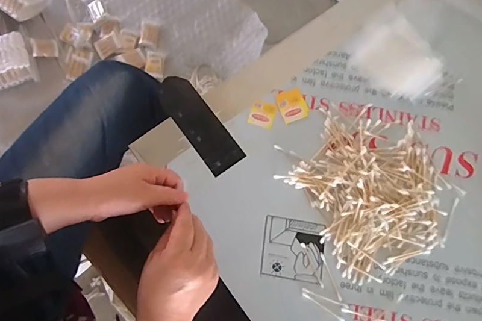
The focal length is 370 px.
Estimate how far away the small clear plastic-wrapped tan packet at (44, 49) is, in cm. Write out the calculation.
Edges: (30, 47), (59, 47)
Physical span ≈ 8.2 cm
Apparent span = 59 - 30 = 29 px
Distance from the camera = focal length × physical span / apparent span = 370 × 8.2 / 29 = 104.6 cm
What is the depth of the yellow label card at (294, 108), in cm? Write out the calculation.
Edges: (285, 90), (298, 120)
Physical span ≈ 5.4 cm
Apparent span = √((298 - 285)² + (120 - 90)²) = 33 px
Distance from the camera = focal length × physical span / apparent span = 370 × 5.4 / 33 = 60.5 cm
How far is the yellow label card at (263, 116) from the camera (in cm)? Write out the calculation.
Edges: (265, 102), (258, 127)
Physical span ≈ 4.3 cm
Apparent span = √((265 - 258)² + (127 - 102)²) = 26 px
Distance from the camera = focal length × physical span / apparent span = 370 × 4.3 / 26 = 61.2 cm
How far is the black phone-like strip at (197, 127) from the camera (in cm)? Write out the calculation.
Edges: (164, 79), (231, 168)
Physical span ≈ 18.0 cm
Apparent span = √((231 - 164)² + (168 - 79)²) = 111 px
Distance from the camera = focal length × physical span / apparent span = 370 × 18.0 / 111 = 60.0 cm
